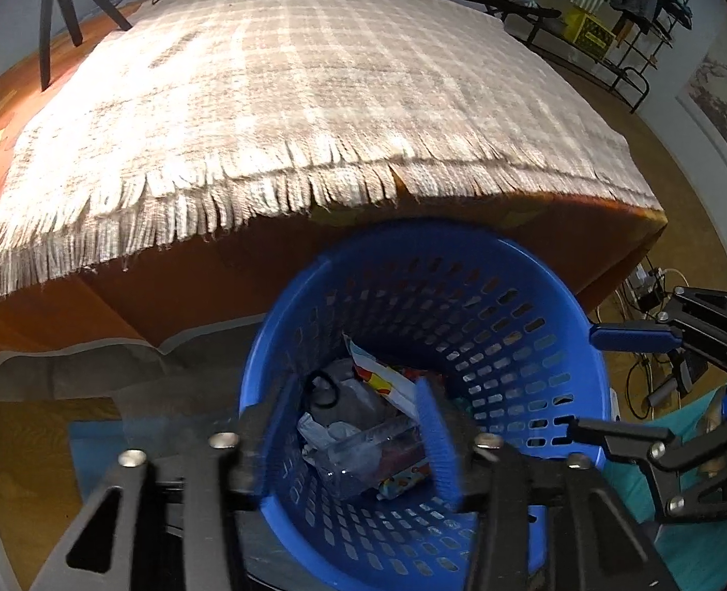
- the camera and pixel 88,196 less than 8 in apart?
A: No
B: Yes
- B
- From where this photo was taken, how far away is pixel 586,211?
A: 4.8 in
B: 1.7 in
C: 2.8 in
D: 8.2 in
- D
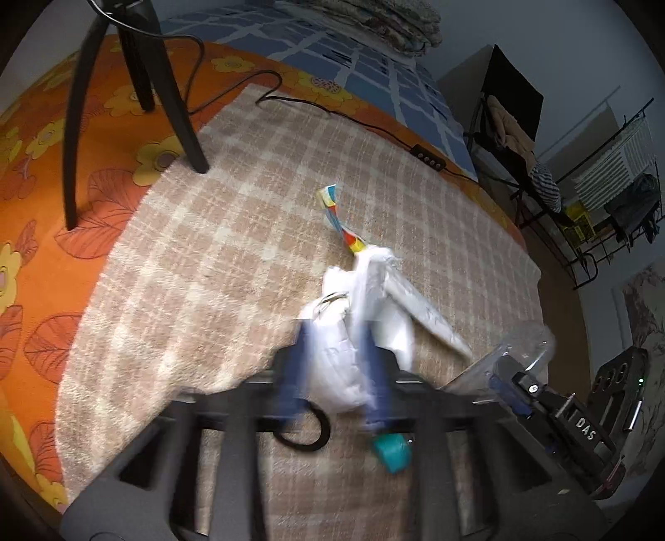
- the camera and pixel 317,219 less than 6 in apart?
A: Yes
B: No
- B
- From where this photo was taken, how far away is pixel 153,128?
A: 7.4 in
B: 4.1 in
- A
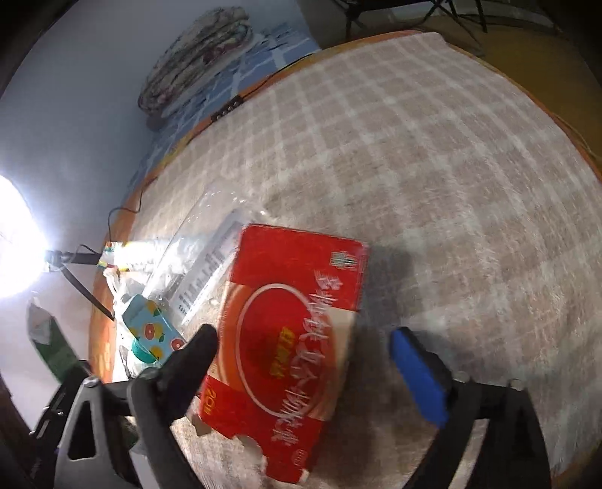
- the camera and pixel 237,302 less than 6 in apart?
A: Yes
B: No
- A
- From where this photo was taken, how far away is pixel 278,71?
A: 27.4 in
B: 13.1 in
- B
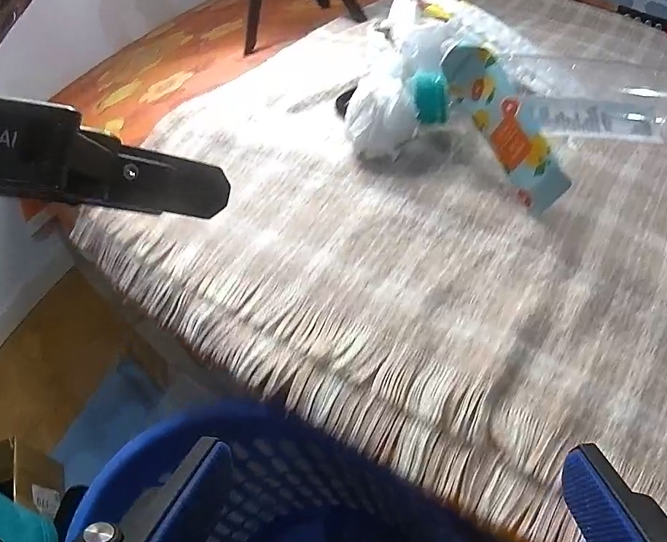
- the camera and pixel 436,108 less than 4 in apart?
A: Yes
B: No
- B
- From where this photo was taken, how far away is pixel 538,344?
A: 6.7 in
B: 9.5 in
- A
